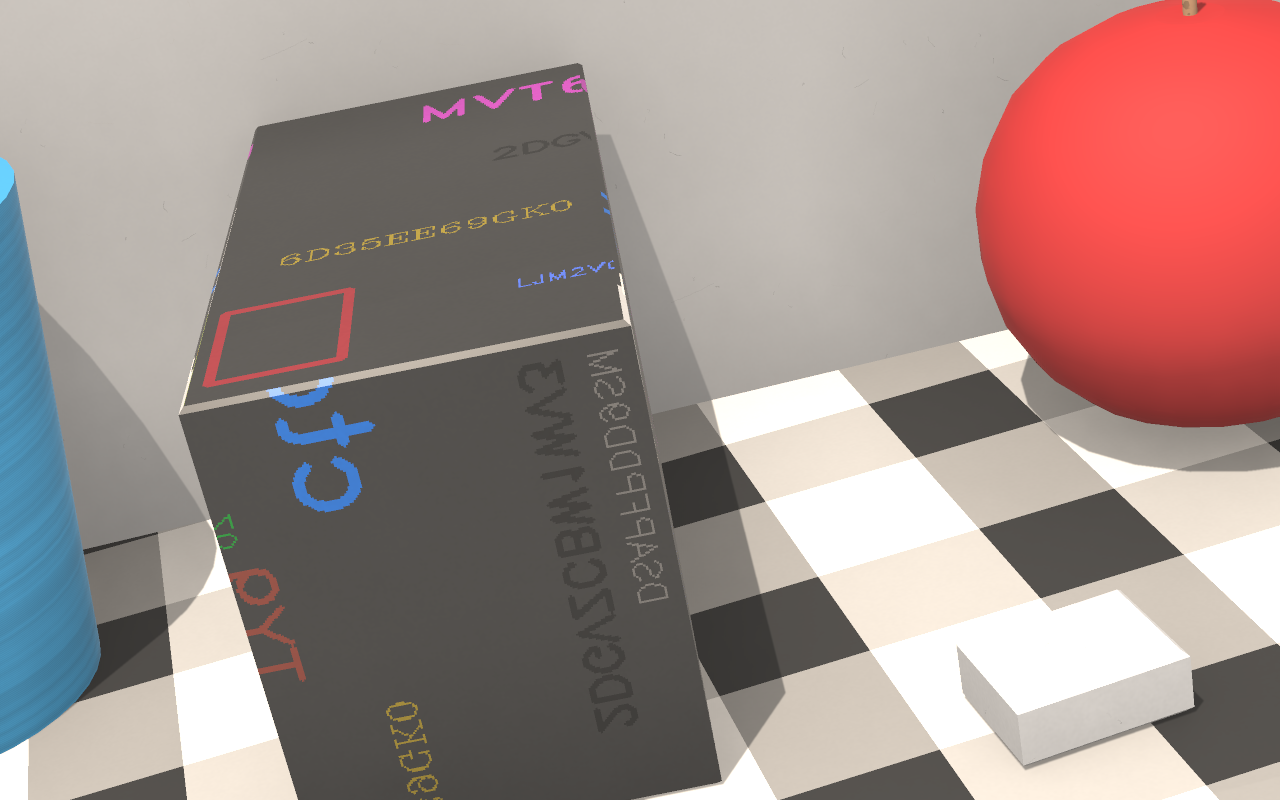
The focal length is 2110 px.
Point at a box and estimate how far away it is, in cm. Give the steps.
Position in the image: (445, 458)
Opposite edges: (208, 510), (652, 421)
Span in pixels = sqrt((652 - 208)^2 + (510 - 421)^2) = 453 px
Actual span: about 6.3 cm
Distance from the camera = focal length * actual span / span in pixels = 2110 * 6.3 / 453 = 29.3 cm
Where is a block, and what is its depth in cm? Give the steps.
Position in the image: (1075, 676)
Opposite edges: (977, 708), (1175, 642)
Span in pixels = sqrt((1175 - 977)^2 + (708 - 642)^2) = 209 px
Actual span: about 3.1 cm
Distance from the camera = focal length * actual span / span in pixels = 2110 * 3.1 / 209 = 31.3 cm
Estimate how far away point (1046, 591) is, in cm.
35.3
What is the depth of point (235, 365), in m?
0.298
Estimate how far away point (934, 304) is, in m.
0.439
